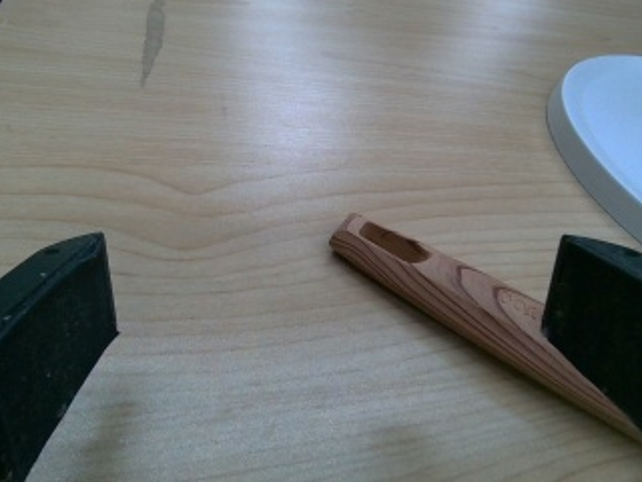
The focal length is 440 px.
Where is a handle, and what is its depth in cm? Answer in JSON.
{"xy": [464, 298], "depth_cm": 13.2}
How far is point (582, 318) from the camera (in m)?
0.07
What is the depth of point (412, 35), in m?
0.28
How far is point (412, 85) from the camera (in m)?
0.23
